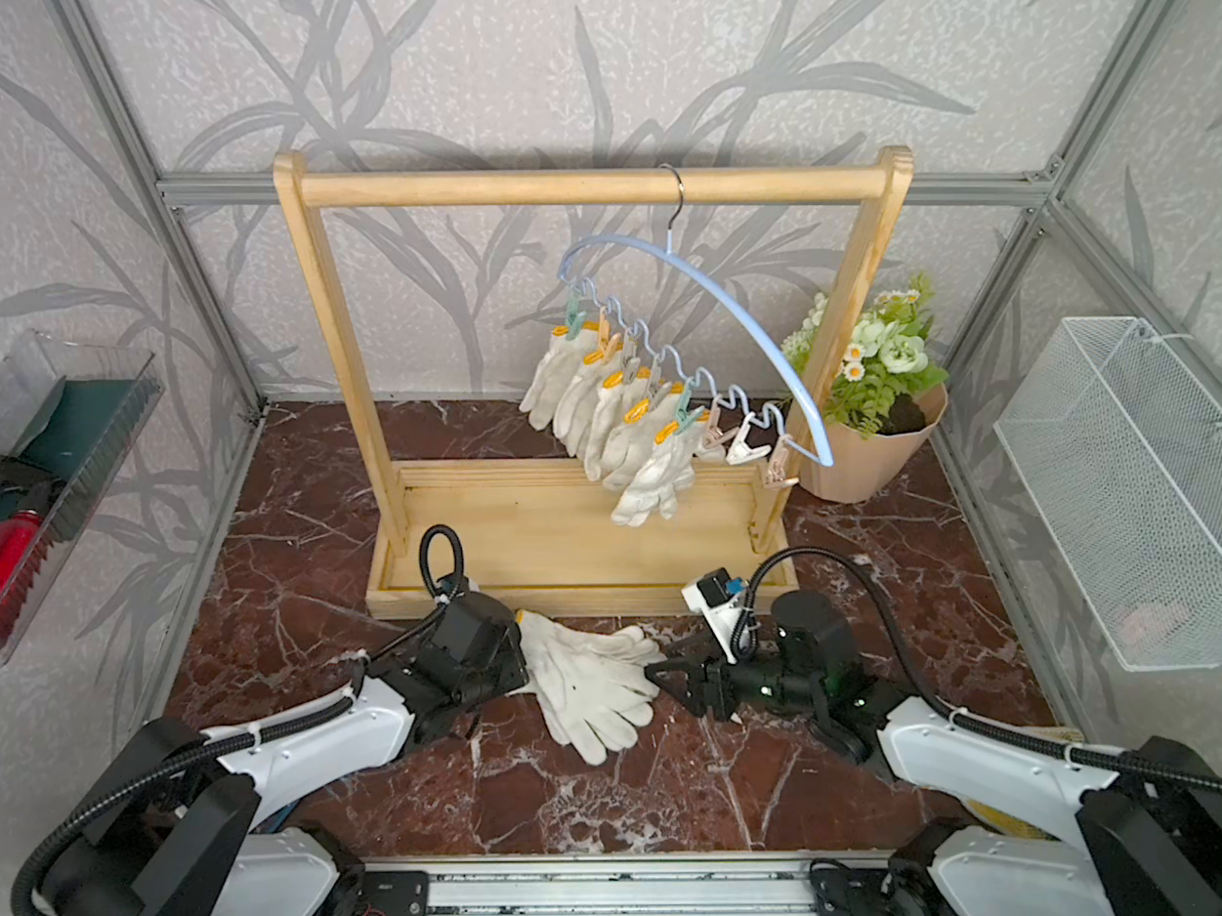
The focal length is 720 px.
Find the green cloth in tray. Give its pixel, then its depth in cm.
(67, 441), 73.8 cm
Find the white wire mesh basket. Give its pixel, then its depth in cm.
(1197, 558), 62.6 cm
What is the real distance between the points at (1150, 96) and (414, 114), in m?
0.870
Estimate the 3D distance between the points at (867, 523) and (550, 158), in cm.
69.2
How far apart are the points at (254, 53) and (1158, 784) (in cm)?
109.3
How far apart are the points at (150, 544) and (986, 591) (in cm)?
116.2
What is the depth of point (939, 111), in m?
0.909
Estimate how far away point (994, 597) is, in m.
0.997
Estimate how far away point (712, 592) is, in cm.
74.7
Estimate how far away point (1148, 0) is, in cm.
78.9
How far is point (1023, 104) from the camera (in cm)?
90.0
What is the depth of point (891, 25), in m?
0.833
